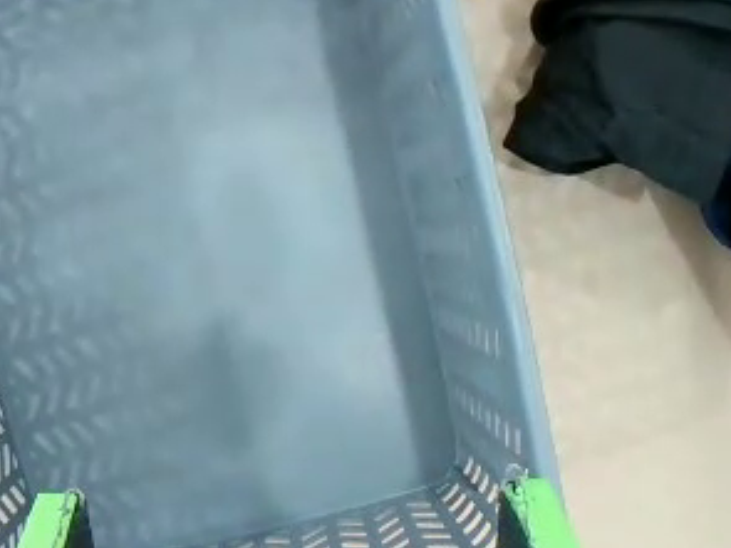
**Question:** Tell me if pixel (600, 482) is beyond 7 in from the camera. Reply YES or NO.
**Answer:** YES

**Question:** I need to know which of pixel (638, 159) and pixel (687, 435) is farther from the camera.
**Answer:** Pixel (687, 435)

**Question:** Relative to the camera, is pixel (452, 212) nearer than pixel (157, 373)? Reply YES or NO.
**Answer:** YES

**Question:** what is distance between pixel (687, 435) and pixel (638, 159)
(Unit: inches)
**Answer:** Approximately 6.1 in

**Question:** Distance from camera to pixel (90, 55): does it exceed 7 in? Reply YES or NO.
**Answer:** YES

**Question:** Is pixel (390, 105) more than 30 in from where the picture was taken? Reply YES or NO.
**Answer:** NO

